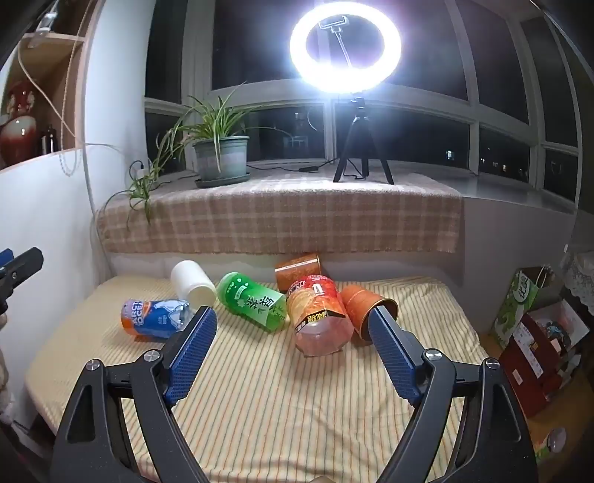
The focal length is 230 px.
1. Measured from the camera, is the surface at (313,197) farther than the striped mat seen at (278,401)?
yes
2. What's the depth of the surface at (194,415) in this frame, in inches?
Maybe 7.7in.
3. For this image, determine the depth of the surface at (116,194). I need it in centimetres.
About 54.4cm.
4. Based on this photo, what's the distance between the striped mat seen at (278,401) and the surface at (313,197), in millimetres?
roughly 327mm
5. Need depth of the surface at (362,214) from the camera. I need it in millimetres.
About 403mm.
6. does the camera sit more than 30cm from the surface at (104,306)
yes
